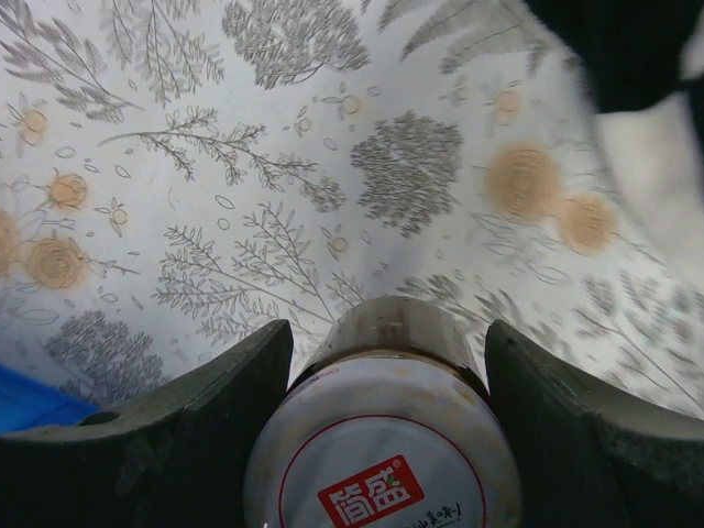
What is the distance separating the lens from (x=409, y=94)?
0.800ft

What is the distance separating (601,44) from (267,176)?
174 mm

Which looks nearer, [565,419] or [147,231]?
[565,419]

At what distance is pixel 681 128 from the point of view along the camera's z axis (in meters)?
0.190

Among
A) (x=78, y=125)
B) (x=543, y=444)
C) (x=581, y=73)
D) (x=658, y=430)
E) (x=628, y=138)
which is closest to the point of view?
(x=658, y=430)

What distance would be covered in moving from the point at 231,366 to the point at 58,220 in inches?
8.23

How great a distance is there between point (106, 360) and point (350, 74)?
0.661ft

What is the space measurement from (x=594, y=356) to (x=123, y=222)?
0.263 metres

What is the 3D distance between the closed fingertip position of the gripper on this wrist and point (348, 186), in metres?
0.119

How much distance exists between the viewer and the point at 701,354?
9.60 inches

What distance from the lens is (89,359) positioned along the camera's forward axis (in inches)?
10.59

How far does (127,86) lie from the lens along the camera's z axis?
254 mm

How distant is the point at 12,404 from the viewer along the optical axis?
9.44 inches

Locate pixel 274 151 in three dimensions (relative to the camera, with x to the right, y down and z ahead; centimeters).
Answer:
(-4.0, -5.9, 25.2)

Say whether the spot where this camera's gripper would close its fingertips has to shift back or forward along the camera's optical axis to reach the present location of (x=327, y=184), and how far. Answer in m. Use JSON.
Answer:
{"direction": "forward", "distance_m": 0.102}

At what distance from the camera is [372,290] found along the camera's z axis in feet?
0.834

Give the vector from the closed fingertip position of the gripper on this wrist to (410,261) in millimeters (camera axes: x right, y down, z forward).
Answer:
(20, -21, 103)

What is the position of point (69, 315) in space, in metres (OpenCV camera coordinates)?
(-0.152, 0.028, 0.268)

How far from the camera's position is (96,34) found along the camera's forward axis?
253 millimetres

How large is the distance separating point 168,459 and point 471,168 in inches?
8.29

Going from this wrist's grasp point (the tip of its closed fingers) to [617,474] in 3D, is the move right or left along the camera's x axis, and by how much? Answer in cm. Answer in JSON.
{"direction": "right", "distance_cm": 2.3}

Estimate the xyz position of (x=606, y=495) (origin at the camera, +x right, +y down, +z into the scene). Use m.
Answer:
(0.035, 0.032, 0.062)

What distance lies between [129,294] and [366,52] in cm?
17.9

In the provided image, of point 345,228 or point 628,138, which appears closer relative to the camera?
point 628,138

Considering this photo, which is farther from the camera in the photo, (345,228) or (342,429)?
(345,228)

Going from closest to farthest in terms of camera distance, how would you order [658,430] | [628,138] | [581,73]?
[658,430] < [628,138] < [581,73]

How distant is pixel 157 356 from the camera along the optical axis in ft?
0.873
